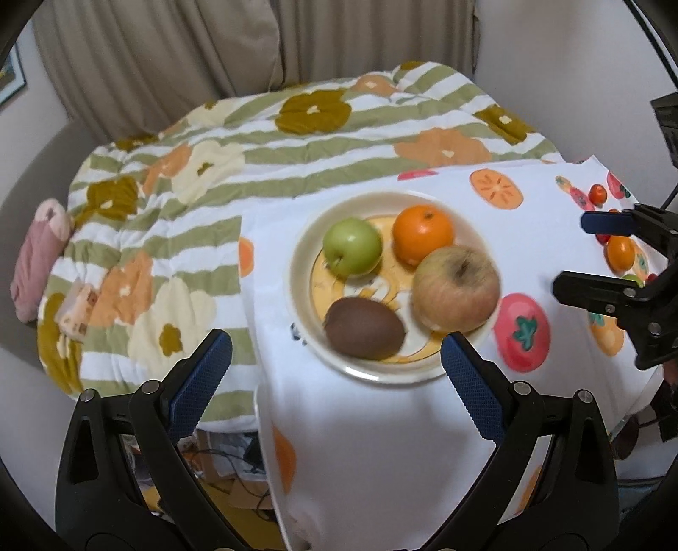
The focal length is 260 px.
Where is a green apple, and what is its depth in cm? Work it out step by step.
Position in the image: (351, 246)
Opposite edges: (323, 252), (382, 241)
Size in pixels = sqrt((382 - 323)**2 + (252 - 241)**2) = 60 px
True size ~ 5.3 cm
Depth = focal length * true size / size in pixels = 260 * 5.3 / 60 = 23.0 cm
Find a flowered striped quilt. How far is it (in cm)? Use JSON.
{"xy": [156, 207], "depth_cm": 63.4}
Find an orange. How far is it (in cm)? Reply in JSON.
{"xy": [422, 228], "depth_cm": 21.8}
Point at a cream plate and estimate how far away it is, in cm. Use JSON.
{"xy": [312, 288], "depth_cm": 24.9}
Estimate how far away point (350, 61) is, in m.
0.994
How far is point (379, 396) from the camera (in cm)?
19.3
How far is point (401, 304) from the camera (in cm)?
23.2
